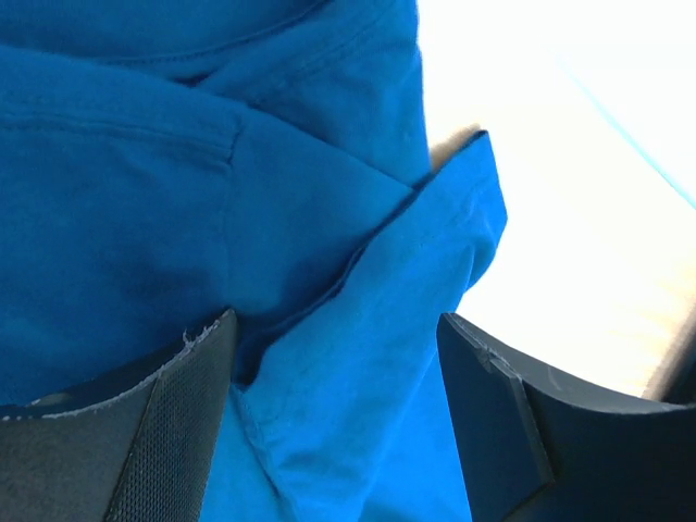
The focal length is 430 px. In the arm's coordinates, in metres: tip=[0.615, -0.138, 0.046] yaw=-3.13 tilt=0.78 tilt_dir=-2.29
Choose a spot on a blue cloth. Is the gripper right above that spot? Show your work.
Blue cloth: pixel (194, 173)
Spot straight below the gripper: (332, 310)
Offset right in the picture ≈ -0.040 m
Offset up in the picture ≈ 0.050 m
Picture right, in the arm's axes = (cos(yaw), sin(yaw)) = (cos(-3.13), sin(-3.13)) = (-1.000, -0.012)
Picture up, in the arm's axes = (-sin(yaw), cos(yaw)) = (0.012, -1.000)
Move = offset right × picture right + offset up × picture up = -0.040 × (-1.000, -0.012) + 0.050 × (0.012, -1.000) = (0.041, -0.050) m
Goal = tip + move = (0.615, -0.138) + (0.041, -0.050) = (0.656, -0.188) m
Distance to move = √(0.041² + (-0.050)²) = 0.065 m
Lined up (within 0.02 m)? 0.065 ≥ 0.02, so no
